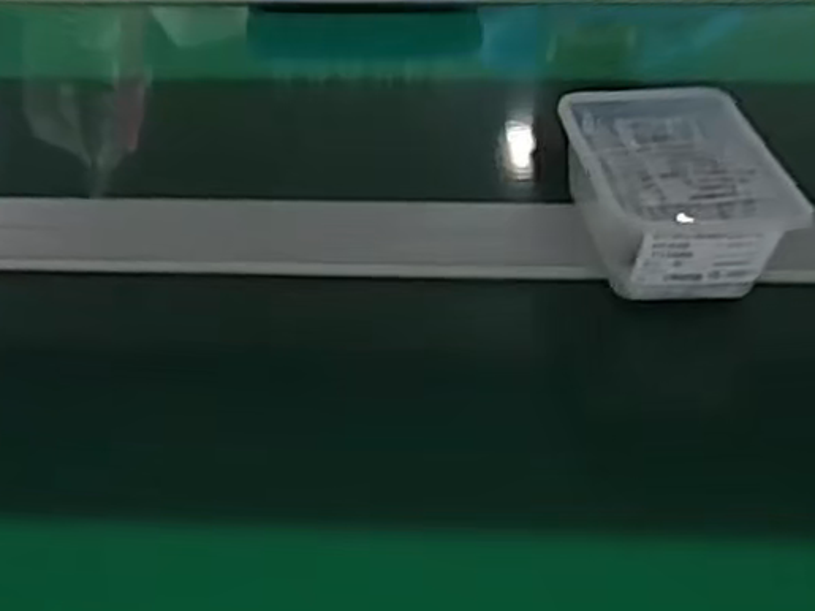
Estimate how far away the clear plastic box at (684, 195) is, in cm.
65.5
